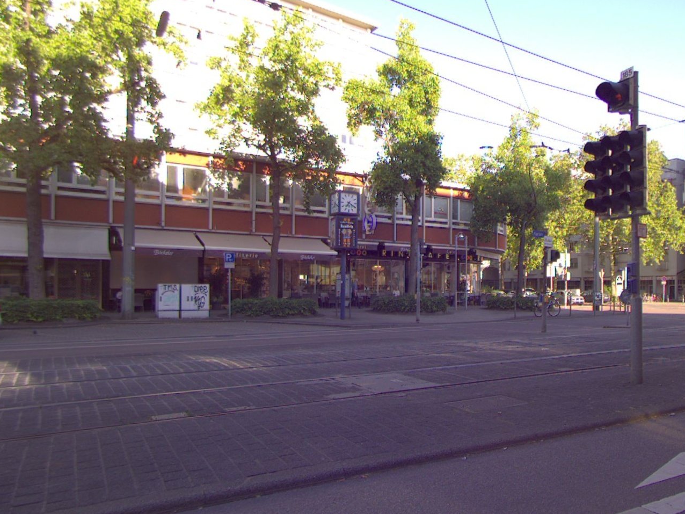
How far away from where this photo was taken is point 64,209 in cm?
2539

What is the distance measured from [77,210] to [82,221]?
0.49m

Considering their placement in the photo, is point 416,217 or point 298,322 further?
point 416,217

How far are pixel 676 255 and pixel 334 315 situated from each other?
215 ft

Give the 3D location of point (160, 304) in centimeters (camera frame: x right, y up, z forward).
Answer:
(-752, -191, 2303)

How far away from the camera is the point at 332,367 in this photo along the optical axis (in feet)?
27.7

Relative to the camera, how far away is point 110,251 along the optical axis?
27.9 meters

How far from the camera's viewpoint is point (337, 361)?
901cm

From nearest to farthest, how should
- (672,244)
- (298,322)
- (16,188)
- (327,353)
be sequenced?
(327,353)
(298,322)
(16,188)
(672,244)

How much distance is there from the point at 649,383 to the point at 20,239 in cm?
2484

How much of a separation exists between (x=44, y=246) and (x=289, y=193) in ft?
39.0

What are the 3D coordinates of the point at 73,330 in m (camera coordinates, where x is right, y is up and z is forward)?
(-8.56, -2.28, 18.03)

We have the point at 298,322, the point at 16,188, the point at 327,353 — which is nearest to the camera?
the point at 327,353

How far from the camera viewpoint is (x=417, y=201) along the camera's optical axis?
113 feet

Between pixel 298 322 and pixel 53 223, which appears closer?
pixel 298 322

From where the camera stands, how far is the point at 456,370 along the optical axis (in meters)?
8.12

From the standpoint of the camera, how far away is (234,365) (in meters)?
8.77

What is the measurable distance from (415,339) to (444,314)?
12735 mm

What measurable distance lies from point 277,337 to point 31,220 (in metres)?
11.9

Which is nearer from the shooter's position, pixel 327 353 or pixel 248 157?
pixel 327 353

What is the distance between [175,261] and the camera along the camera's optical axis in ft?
96.2

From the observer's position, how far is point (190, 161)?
28.1 metres

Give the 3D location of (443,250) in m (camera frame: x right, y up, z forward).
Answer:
(7.30, 0.44, 37.34)
